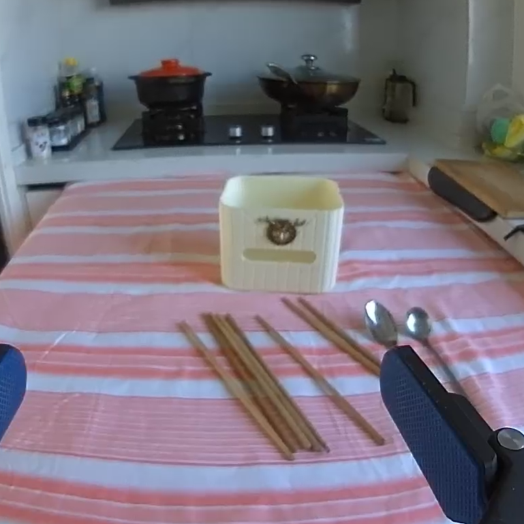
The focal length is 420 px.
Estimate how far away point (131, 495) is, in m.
0.295
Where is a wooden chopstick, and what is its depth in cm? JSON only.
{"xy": [324, 384], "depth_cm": 40.1}
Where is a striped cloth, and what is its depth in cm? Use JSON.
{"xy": [131, 504], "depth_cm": 28.6}
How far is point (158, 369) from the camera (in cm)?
44.1
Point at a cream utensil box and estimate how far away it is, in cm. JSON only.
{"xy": [279, 221], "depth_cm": 52.2}
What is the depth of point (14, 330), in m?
0.501
